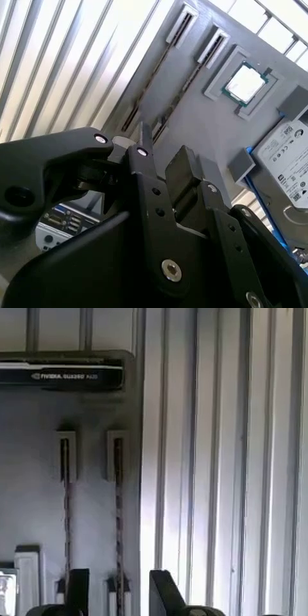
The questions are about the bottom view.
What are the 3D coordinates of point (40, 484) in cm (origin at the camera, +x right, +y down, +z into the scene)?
(-8.1, 1.6, 29.5)

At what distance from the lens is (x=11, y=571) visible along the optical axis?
28.5cm

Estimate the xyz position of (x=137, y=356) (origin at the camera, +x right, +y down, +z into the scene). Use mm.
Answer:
(-13, -77, 309)

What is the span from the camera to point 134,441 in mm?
308

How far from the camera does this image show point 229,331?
319 mm

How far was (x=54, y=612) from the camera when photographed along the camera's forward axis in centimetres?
11.3

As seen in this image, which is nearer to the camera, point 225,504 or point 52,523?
point 52,523

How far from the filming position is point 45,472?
29.5cm

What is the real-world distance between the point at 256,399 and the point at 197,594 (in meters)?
0.152

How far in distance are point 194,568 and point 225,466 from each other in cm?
8.0

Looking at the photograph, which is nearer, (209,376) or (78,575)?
(78,575)

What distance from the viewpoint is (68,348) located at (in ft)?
0.987

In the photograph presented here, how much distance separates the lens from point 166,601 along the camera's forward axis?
13.5cm

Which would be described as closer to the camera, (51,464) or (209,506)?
(51,464)

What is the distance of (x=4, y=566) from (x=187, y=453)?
15.8cm

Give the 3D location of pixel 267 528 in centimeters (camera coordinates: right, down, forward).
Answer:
(8.3, 5.0, 33.3)

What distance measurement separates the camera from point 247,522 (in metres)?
0.330

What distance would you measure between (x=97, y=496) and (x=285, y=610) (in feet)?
0.553

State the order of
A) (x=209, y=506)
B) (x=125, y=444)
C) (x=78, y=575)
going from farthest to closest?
(x=209, y=506) > (x=125, y=444) > (x=78, y=575)

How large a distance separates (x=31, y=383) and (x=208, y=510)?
16.7cm

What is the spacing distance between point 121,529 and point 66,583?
2.20 inches

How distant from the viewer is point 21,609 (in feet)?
0.947

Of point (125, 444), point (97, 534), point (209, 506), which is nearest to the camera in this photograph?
point (125, 444)
